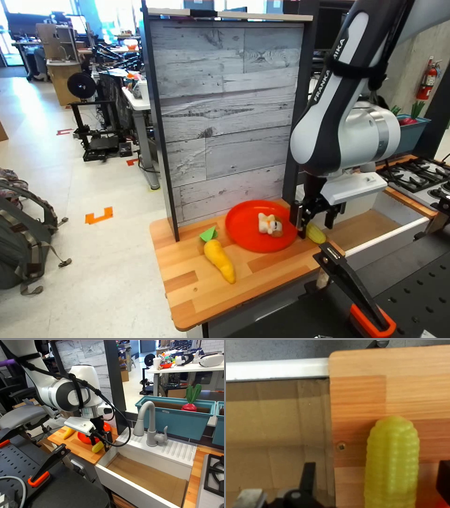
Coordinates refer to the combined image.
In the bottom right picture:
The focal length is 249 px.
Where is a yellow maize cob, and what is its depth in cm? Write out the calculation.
Pixel: (393, 468)
Edge pixels: (364, 470), (418, 473)
Apparent size = √((418 − 364)² + (473 − 470)²) = 54 px
Physical size ≈ 3.3 cm
Distance from the camera = focal length × physical size ÷ apparent size = 249 × 3.3 ÷ 54 = 15.2 cm
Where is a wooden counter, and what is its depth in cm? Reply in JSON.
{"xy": [442, 390], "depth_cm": 16.1}
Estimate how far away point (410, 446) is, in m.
0.15
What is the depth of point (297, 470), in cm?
28.1
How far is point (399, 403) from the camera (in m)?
0.16
